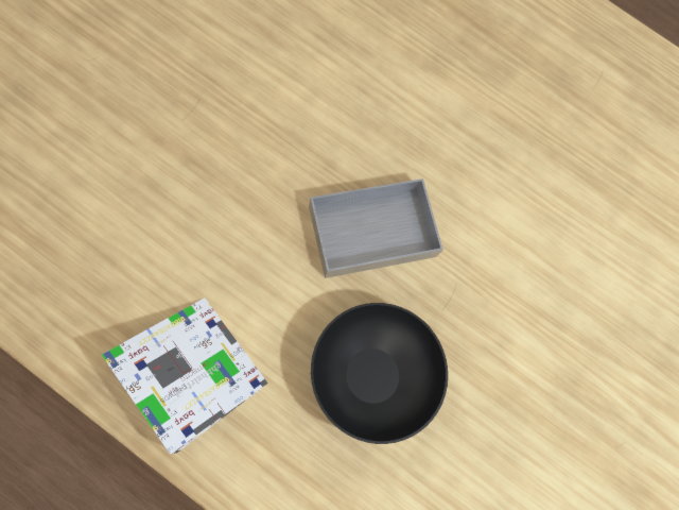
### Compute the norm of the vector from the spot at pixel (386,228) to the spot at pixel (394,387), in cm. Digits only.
18.0

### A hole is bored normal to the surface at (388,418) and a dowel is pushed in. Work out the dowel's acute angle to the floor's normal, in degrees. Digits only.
36

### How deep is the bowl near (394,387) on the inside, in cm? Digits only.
4.4

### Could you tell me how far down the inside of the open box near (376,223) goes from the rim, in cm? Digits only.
2.6

